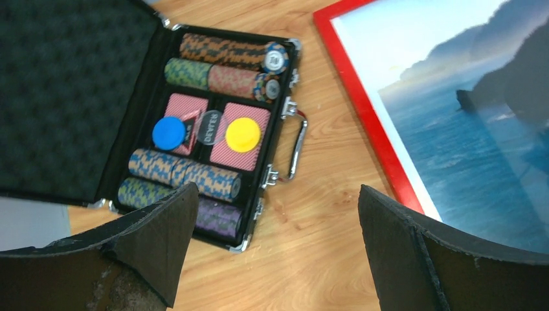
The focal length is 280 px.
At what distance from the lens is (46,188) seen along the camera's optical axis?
13.41 inches

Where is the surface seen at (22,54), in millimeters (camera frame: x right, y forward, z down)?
(-288, 311, -116)

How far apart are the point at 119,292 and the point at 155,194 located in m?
0.317

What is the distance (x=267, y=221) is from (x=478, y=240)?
1.049 feet

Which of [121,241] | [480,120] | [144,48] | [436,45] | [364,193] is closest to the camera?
[121,241]

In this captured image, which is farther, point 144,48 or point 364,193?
point 144,48

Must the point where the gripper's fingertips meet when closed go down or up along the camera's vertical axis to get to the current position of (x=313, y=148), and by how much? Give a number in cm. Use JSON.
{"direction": "up", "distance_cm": 3.2}

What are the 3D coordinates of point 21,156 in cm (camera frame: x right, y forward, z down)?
(-29.7, 31.9, -0.2)

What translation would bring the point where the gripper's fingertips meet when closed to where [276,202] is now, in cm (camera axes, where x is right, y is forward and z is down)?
(-0.3, 23.8, 4.4)

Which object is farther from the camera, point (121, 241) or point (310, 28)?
point (310, 28)

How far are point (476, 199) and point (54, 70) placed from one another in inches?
21.14

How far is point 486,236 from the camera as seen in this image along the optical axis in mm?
329

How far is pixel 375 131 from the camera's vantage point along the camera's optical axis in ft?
1.228

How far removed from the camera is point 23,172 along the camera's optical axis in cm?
32.1

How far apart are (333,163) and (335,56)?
6.18 inches

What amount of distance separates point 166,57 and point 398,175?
370 mm

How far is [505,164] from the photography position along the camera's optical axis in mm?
341

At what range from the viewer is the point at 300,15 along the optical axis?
1.449 ft

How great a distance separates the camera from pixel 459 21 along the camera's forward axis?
38.8 centimetres

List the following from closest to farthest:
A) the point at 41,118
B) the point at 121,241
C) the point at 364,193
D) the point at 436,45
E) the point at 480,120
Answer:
the point at 121,241, the point at 364,193, the point at 41,118, the point at 480,120, the point at 436,45

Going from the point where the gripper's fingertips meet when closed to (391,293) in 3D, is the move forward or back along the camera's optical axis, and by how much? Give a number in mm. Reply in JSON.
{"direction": "back", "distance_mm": 44}

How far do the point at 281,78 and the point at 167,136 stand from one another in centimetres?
18.5

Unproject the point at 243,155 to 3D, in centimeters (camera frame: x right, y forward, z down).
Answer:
(-4.9, 38.4, -0.4)

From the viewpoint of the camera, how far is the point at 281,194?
38.9cm

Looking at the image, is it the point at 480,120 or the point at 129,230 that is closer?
the point at 129,230

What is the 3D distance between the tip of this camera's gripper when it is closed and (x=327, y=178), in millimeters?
243

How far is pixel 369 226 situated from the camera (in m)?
0.130
